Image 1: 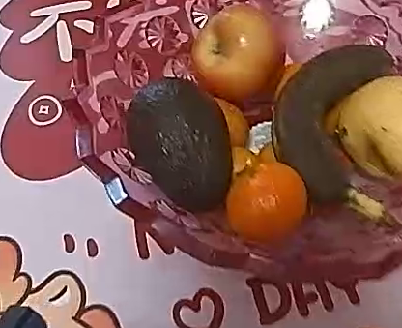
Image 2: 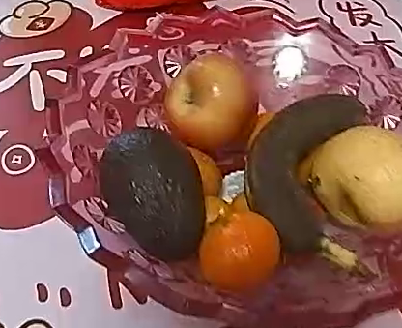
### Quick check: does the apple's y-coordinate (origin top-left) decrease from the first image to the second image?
no

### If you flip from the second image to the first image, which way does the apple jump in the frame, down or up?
up

